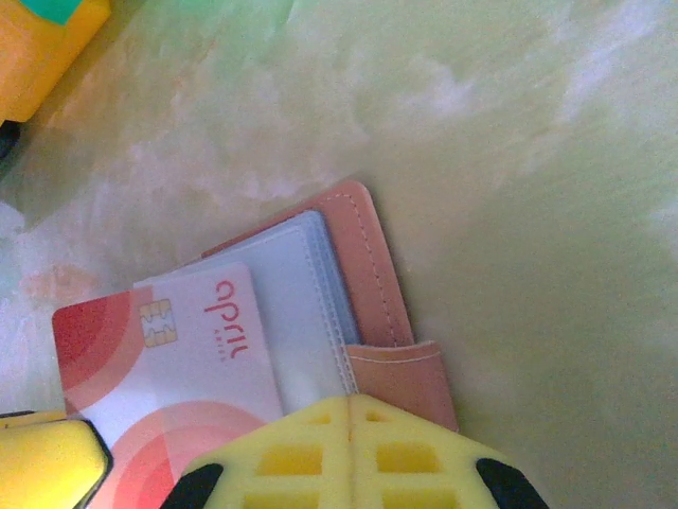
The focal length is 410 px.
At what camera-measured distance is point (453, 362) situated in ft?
0.291

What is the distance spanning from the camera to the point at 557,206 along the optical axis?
2.97 inches

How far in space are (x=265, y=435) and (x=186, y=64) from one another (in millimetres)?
124

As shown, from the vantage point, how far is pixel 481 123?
0.272 ft

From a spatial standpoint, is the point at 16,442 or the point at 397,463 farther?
the point at 16,442

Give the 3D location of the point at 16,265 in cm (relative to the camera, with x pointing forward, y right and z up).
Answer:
(25.1, -20.0, -0.6)

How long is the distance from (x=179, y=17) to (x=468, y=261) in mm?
129

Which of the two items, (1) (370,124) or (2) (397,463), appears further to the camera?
(1) (370,124)

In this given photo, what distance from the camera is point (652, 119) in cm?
6.7

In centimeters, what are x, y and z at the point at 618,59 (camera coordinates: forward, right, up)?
(6.9, 4.7, 3.3)

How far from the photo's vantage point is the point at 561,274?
0.248 ft

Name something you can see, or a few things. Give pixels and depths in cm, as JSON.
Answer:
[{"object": "credit card", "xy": [170, 349], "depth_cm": 10.0}, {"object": "card holder", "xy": [376, 275], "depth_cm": 9.3}]

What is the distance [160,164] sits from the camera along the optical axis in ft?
0.498

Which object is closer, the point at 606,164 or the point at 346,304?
the point at 606,164

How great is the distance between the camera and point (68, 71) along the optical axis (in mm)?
196

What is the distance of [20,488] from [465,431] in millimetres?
98

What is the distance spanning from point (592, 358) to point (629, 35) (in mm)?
55

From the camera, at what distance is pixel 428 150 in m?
0.090
